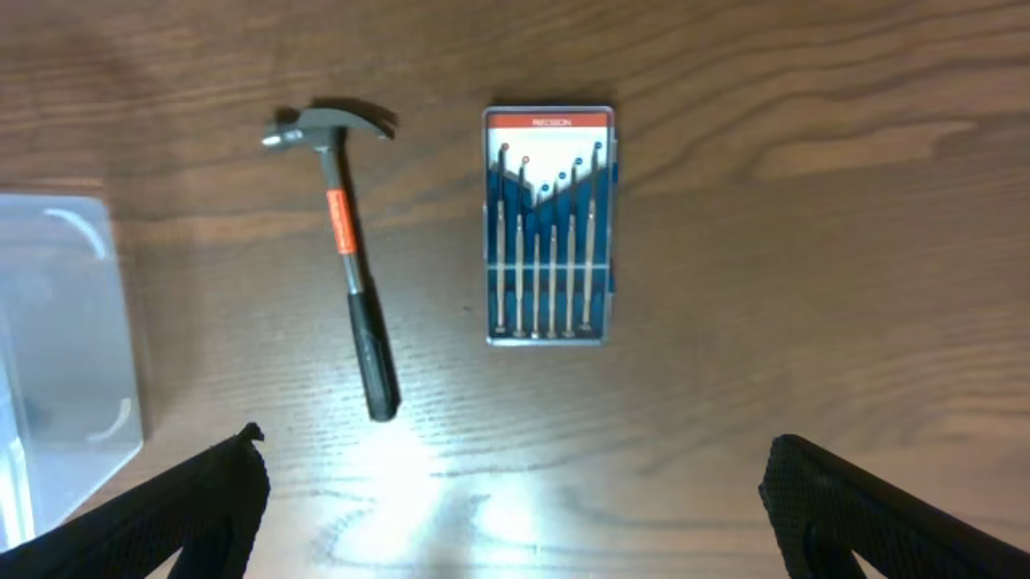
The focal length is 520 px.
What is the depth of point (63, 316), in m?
0.26
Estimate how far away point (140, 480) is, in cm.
33.7
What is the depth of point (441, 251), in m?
0.30
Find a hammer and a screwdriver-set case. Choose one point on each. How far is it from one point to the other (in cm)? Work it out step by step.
Hammer: at (316, 131), depth: about 27.4 cm
Screwdriver-set case: at (549, 143), depth: about 28.5 cm
Difference across the image: about 12.4 cm
Depth difference = 28.5 - 27.4 = 1.1 cm
Distance = sqrt(difference across the image^2 + depth difference^2) = sqrt(12.4^2 + 1.1^2) = 12.4 cm
